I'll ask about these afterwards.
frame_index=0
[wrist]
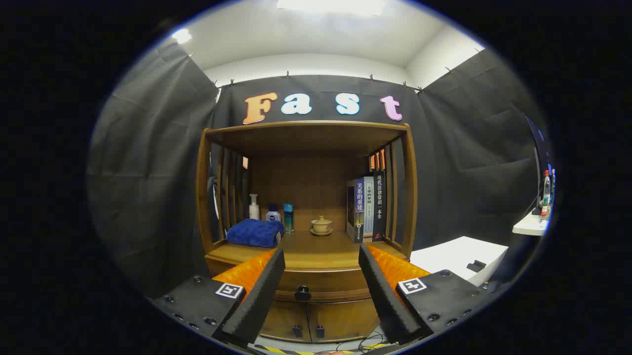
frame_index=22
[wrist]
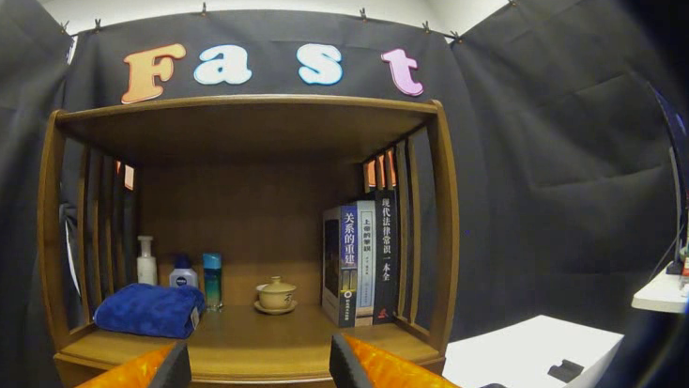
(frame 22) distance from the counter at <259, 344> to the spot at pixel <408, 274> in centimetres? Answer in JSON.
{"answer_cm": 30.0}
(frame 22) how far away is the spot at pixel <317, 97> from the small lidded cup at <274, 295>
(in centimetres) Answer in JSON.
{"answer_cm": 43.5}
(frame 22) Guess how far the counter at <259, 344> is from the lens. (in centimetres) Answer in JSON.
{"answer_cm": 41.8}
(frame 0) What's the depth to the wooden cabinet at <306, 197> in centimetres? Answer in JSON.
{"answer_cm": 72.1}
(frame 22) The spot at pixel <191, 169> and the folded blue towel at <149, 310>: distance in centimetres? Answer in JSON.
{"answer_cm": 41.0}
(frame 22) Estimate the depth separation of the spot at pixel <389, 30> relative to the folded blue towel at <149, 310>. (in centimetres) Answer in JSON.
{"answer_cm": 132.7}
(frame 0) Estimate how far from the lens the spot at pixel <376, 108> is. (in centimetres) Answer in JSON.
{"answer_cm": 143.3}
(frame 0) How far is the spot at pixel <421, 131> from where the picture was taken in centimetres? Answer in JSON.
{"answer_cm": 142.0}
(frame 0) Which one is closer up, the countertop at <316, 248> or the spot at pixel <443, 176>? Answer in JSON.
{"answer": "countertop at <316, 248>"}
